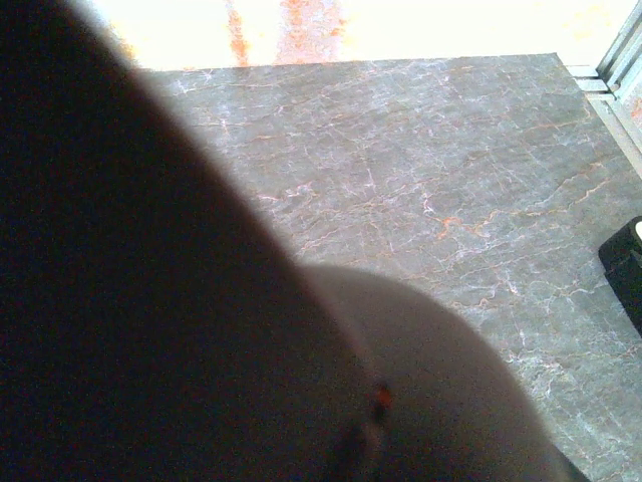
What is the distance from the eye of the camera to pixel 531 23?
476 millimetres

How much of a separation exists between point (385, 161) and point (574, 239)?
19.0 cm

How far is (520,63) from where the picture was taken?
0.498 m

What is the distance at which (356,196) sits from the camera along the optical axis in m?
0.382

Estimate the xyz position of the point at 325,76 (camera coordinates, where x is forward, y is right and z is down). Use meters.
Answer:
(0.487, 0.001, -0.200)

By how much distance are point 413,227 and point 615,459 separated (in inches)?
8.54

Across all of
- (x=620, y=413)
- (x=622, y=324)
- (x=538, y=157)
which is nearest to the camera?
(x=620, y=413)

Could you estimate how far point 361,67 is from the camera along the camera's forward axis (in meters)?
0.497

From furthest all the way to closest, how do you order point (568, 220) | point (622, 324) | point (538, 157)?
point (538, 157)
point (568, 220)
point (622, 324)

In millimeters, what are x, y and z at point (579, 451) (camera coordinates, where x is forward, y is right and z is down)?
(259, 170, 143)

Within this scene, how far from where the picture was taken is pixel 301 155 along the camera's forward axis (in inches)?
16.26

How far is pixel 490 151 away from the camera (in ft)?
1.356

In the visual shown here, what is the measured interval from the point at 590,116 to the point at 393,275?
0.317 metres

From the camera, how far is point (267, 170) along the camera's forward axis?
40.2cm

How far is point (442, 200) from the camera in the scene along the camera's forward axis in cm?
37.7

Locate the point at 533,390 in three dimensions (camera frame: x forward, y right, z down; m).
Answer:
(0.281, 0.150, 0.110)

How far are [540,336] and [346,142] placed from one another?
10.24 inches

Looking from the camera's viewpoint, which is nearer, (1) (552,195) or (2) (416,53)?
(1) (552,195)

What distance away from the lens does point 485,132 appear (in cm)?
42.9

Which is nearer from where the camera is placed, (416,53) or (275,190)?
(275,190)

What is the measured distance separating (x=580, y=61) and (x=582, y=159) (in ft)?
0.676

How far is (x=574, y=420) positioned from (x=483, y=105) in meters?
0.335

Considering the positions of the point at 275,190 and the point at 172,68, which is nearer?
the point at 275,190
